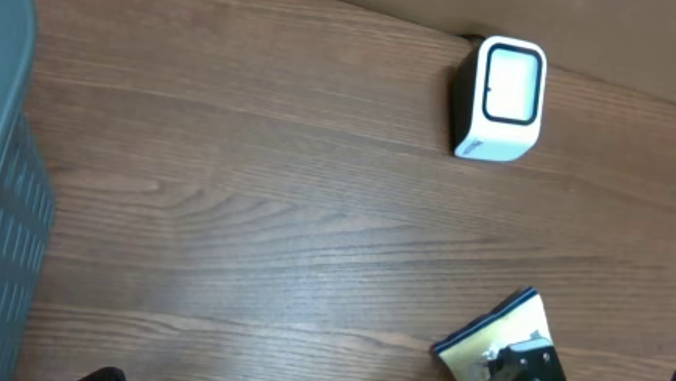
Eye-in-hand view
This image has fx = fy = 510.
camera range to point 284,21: 584 mm
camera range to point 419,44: 626 mm
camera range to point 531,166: 627 mm
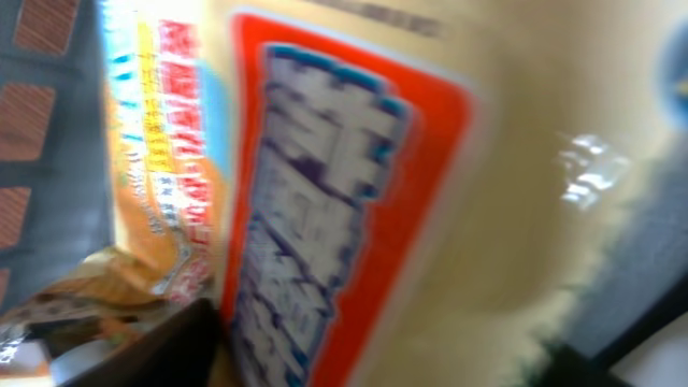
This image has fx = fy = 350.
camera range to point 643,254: 84 mm
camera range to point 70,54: 103 mm
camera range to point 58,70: 103 mm
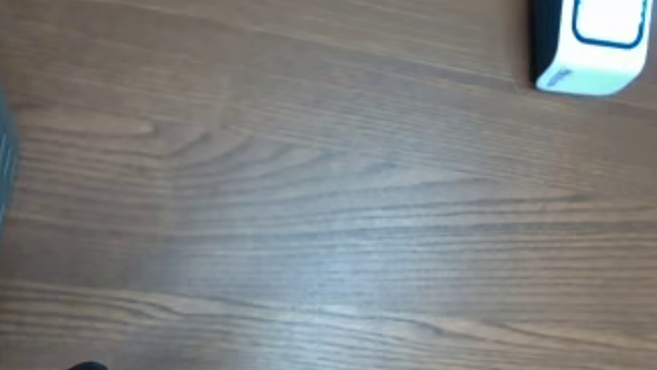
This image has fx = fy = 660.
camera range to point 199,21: 534 mm
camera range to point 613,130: 588 mm
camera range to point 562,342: 540 mm
